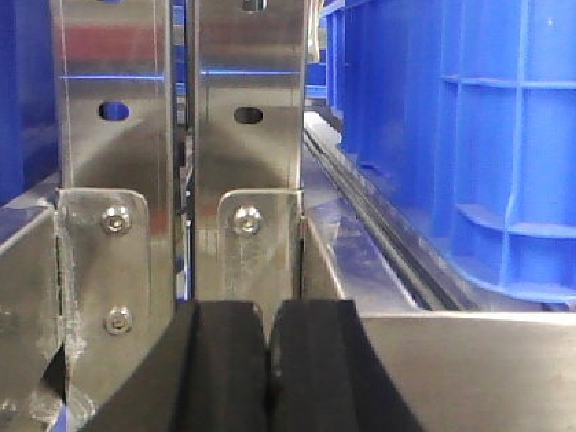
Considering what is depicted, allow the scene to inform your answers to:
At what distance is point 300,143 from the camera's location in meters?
0.28

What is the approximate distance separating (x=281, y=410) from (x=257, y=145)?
0.633ft

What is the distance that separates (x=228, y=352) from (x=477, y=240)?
0.20m

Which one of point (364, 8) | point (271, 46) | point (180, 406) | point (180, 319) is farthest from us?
point (364, 8)

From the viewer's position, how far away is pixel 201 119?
274 mm

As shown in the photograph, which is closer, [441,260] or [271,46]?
[271,46]

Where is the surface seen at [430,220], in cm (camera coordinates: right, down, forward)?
(7.2, 0.2, 34.7)

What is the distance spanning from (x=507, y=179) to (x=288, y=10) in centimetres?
10.4

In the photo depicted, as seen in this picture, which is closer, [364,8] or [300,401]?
[300,401]

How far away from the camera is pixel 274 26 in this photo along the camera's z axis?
0.25m

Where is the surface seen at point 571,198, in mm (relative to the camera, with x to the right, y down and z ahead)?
(105, -7, 257)

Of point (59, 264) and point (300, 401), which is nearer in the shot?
point (300, 401)

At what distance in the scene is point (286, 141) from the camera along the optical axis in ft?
0.89

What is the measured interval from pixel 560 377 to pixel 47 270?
0.585 feet

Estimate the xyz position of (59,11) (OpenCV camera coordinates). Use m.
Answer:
(-0.094, -0.084, 0.269)

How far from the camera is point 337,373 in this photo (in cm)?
9.2

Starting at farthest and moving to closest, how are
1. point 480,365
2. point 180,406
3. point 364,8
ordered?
1. point 364,8
2. point 480,365
3. point 180,406

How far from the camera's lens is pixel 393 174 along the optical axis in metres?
0.43

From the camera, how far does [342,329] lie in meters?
0.10

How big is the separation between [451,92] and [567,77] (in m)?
0.06

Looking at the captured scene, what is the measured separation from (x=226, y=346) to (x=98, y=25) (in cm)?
18.3

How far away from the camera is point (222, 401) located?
0.09m

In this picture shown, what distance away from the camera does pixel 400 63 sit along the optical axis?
15.35 inches
